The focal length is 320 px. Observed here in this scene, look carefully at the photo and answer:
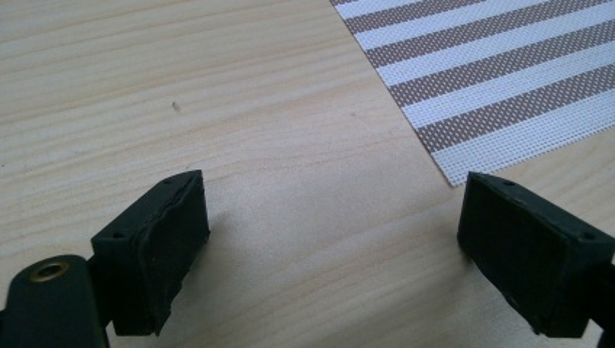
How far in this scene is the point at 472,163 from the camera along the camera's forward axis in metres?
0.12

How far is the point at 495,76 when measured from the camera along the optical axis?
0.441 ft

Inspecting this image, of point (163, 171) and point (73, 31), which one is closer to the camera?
point (163, 171)

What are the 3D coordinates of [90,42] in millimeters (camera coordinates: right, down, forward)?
(-100, -60, 143)

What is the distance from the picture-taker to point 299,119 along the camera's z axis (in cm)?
12.4

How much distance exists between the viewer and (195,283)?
0.10 metres

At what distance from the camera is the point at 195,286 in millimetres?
95

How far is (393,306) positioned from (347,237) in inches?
0.97

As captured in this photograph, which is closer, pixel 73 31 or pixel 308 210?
pixel 308 210

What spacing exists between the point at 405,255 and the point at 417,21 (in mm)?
114

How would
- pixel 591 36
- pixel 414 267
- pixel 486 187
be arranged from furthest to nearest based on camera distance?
pixel 591 36, pixel 414 267, pixel 486 187

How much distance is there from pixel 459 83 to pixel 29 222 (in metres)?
0.17

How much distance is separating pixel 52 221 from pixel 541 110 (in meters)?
0.19

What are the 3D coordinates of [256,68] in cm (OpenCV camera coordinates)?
(-2.2, -4.6, 13.6)

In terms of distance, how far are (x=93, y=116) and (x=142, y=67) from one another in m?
0.03

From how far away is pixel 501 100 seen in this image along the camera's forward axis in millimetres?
128

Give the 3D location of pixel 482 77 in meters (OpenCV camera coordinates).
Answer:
(0.075, -0.041, 0.134)

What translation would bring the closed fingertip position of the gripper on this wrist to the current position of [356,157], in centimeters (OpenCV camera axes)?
(0.8, -1.4, 0.3)

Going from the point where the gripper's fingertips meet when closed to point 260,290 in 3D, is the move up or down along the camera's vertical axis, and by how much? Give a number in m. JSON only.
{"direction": "down", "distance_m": 0.028}

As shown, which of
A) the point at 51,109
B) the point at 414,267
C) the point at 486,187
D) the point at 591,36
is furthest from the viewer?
the point at 591,36

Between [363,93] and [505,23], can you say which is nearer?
[363,93]

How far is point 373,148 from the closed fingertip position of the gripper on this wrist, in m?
0.02

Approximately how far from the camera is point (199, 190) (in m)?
0.09

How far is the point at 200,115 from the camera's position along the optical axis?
12.5 centimetres

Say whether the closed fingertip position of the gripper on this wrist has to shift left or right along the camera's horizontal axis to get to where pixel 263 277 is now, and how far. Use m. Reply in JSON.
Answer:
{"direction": "left", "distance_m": 0.023}

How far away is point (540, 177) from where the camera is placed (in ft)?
0.37

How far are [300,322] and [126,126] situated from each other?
0.10 metres
